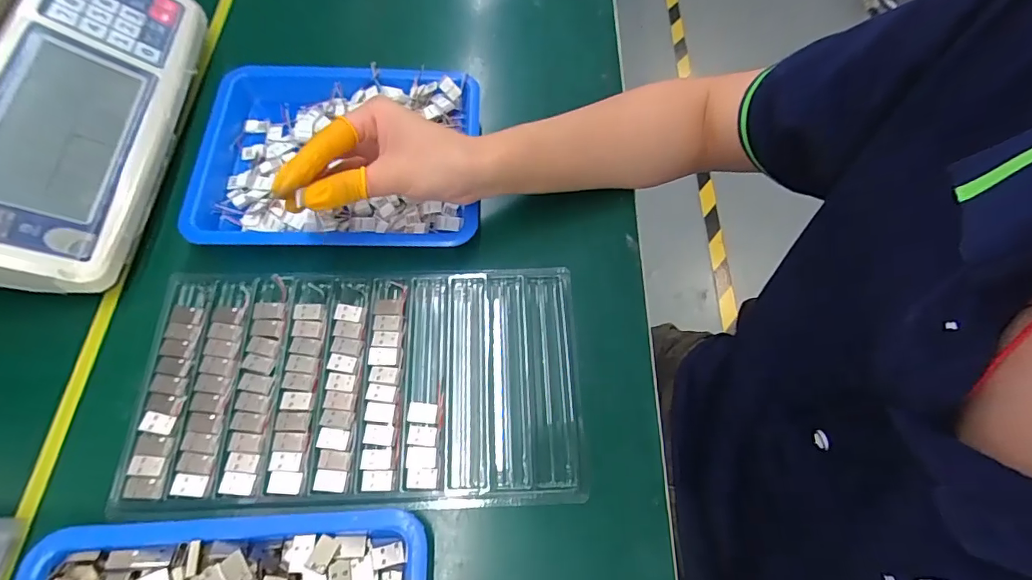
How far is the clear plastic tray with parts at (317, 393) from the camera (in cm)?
32.1
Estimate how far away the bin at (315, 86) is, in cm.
38.1
